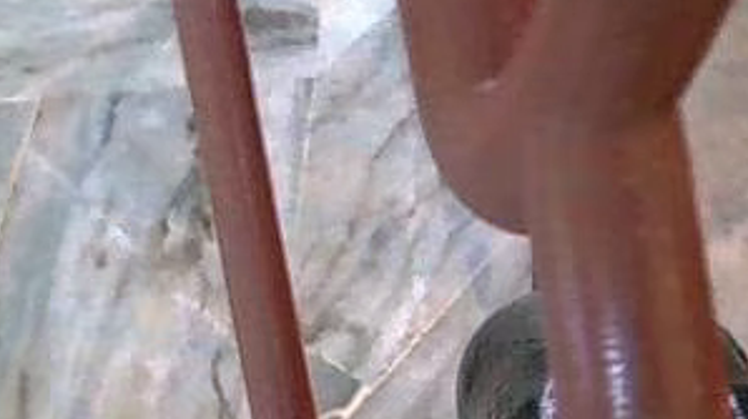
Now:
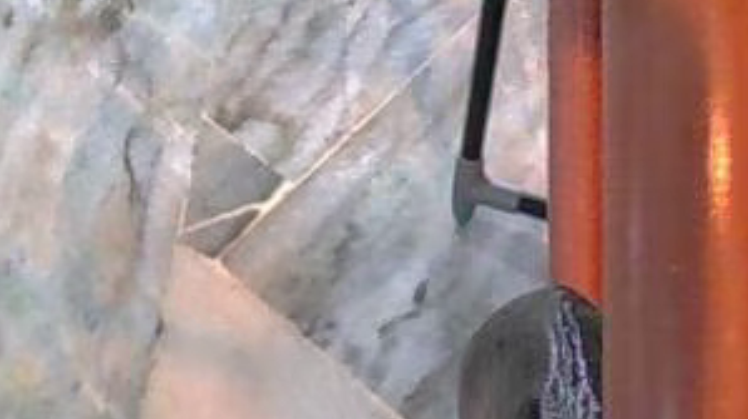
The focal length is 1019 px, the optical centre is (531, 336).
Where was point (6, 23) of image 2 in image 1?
[100, 265]
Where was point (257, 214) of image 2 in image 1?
out of view
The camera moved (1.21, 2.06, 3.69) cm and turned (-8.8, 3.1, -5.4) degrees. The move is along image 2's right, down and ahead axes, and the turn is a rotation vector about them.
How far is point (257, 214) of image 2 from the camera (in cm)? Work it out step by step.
In image 1: out of view, so can't triangulate
Depth by eye ≈ 85.0 cm
